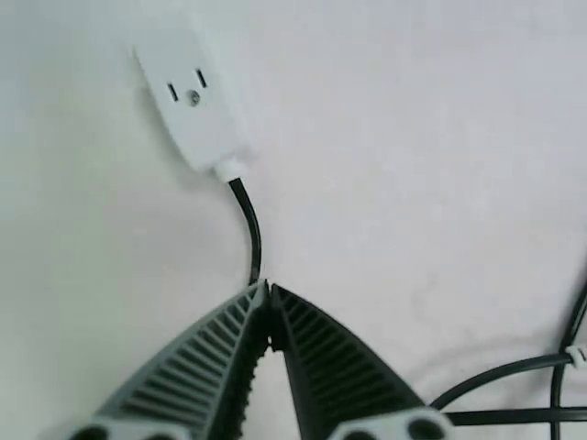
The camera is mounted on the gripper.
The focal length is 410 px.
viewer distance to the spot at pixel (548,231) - 0.158 m
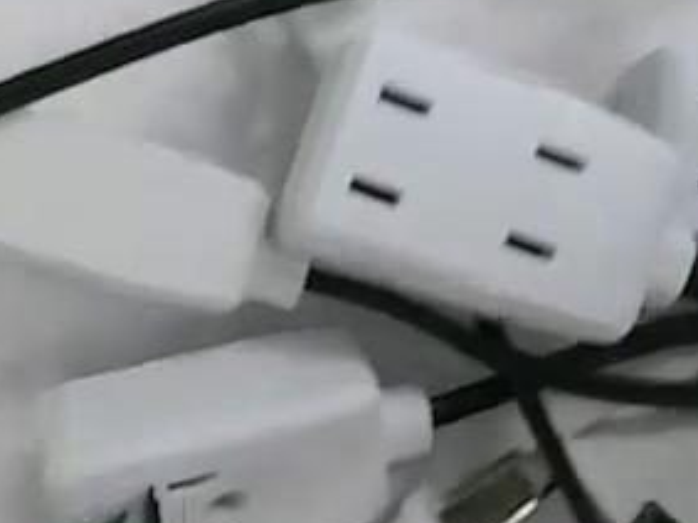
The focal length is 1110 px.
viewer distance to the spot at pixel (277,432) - 0.163 m
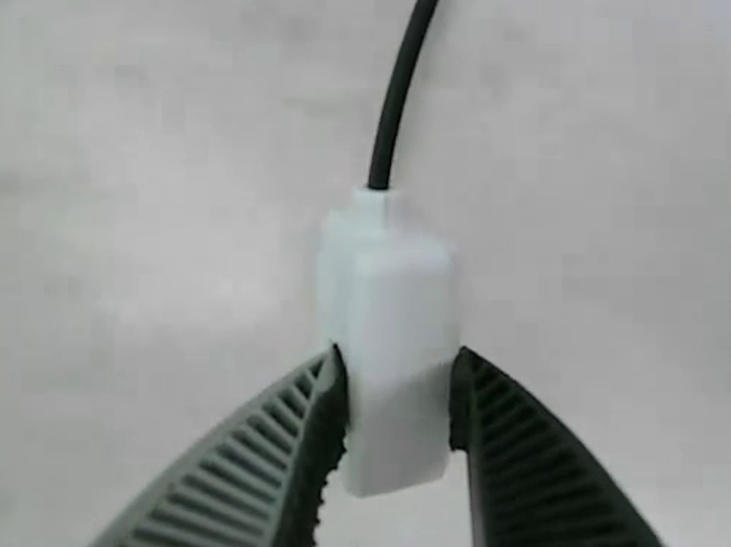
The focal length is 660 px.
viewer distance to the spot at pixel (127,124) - 0.122 m
